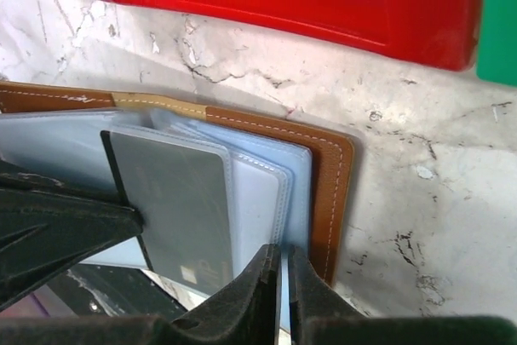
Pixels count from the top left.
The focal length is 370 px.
Is the end effector's horizontal position to the left of the dark grey credit card at x=176, y=205? nope
In the picture, is the dark grey credit card at x=176, y=205 further left or further right than the pale blue sleeve at x=295, y=205? left
